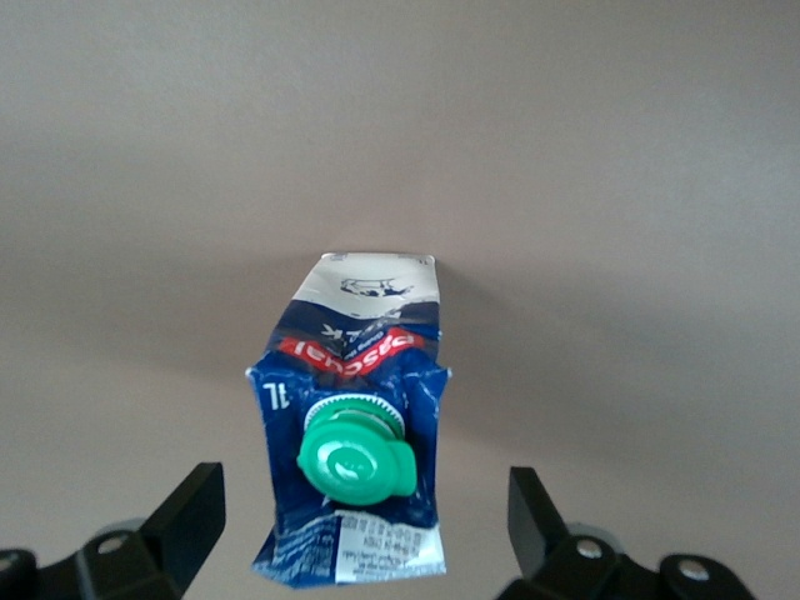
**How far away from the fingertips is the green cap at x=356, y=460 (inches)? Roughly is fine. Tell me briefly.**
Close to 1 in.

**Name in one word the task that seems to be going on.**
Grasping

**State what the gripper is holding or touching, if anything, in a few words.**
Nothing; its jaws are open

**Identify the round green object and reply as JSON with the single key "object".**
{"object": "cap"}

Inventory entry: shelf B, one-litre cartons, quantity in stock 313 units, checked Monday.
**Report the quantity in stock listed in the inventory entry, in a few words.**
313 units

